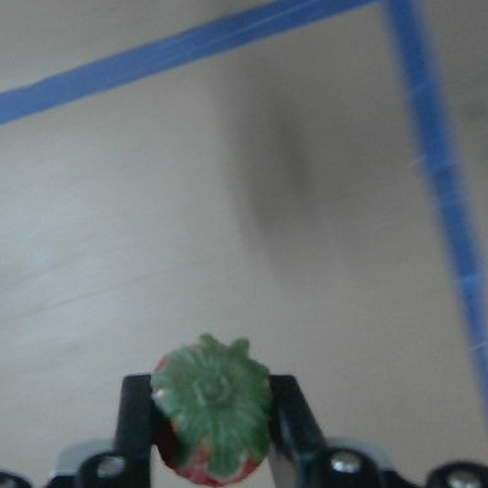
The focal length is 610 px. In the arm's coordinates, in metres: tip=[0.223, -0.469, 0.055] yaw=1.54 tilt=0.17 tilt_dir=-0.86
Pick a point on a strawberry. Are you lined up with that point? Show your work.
Strawberry: at (211, 392)
Going straight down, the gripper lands at: (209, 413)
Offset right in the picture ≈ 0.002 m
Offset up in the picture ≈ 0.018 m
Picture right, in the arm's axes = (cos(yaw), sin(yaw)) = (cos(1.54), sin(1.54)) = (0.031, 1.000)
Picture up, in the arm's axes = (-sin(yaw), cos(yaw)) = (-1.000, 0.031)
Move = offset right × picture right + offset up × picture up = 0.002 × (0.031, 1.000) + 0.018 × (-1.000, 0.031) = (-0.018, 0.003) m
New position = tip + move = (0.223, -0.469) + (-0.018, 0.003) = (0.205, -0.466) m
Length of the move = √((-0.018)² + 0.003²) = 0.018 m
Lined up (within 0.02 m)? 0.018 < 0.02, so yes
